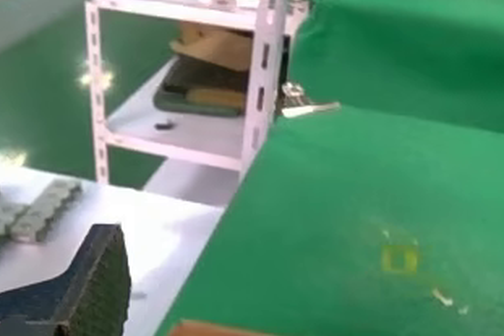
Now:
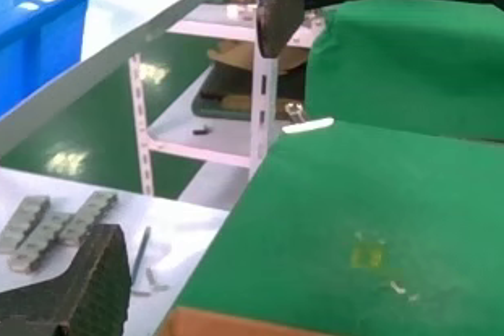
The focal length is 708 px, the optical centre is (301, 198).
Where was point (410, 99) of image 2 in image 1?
[402, 93]
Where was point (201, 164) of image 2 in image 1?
[162, 162]
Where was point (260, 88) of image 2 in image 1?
[260, 60]
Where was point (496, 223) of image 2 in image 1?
out of view
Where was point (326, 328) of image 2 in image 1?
out of view
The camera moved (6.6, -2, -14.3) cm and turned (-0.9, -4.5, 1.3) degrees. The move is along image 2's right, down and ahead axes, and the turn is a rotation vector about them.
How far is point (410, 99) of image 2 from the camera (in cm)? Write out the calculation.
Match in image 1: (402, 93)
Lens distortion: small
With the camera's turn undone = (402, 93) rotated by (0.9, 4.5, -1.3) degrees = (457, 77)
Disparity in x = 457 − 410 = 47 px
Pixels from centre = 457 − 301 = 156 px
Depth = (focal length × move right − pixels from centre × move ahead) / disparity = (708 × 6.6 − 156 × (-14.3)) / 47 = (4672.8 − (-2230.8)) / 47 = 6903.6 / 47 = 146.9 cm
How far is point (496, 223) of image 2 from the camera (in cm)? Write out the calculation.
Match in image 1: out of view, so can't triangulate
Depth by eye ≈ 80.7 cm
